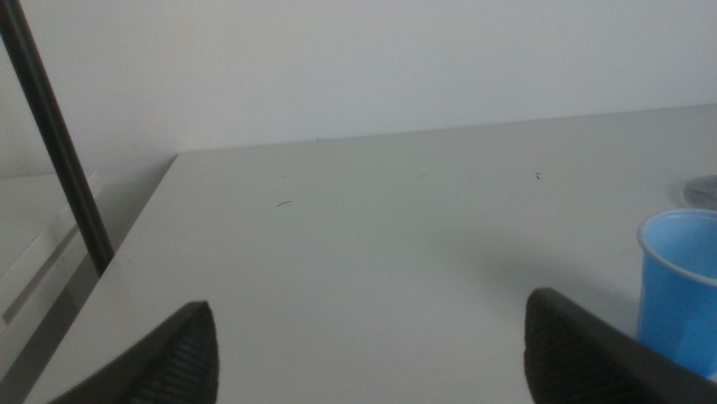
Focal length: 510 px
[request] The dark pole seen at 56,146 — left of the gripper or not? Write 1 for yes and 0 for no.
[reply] 1
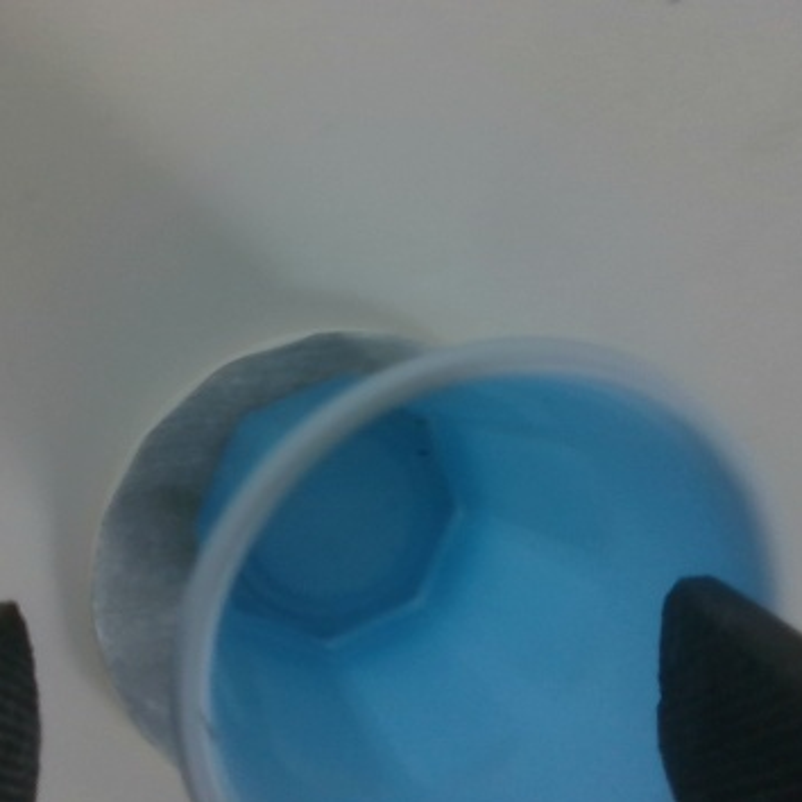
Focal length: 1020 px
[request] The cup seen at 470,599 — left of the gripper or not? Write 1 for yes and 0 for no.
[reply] 0
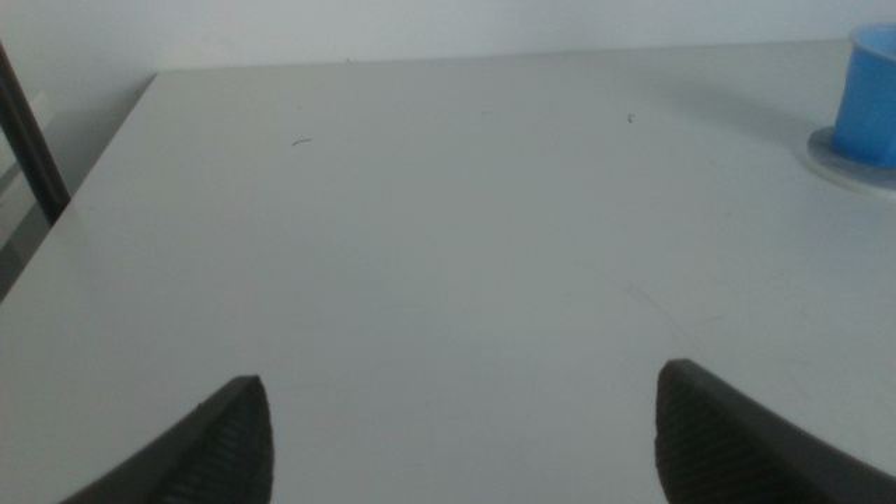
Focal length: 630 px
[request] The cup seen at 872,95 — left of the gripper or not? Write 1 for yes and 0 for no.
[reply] 0
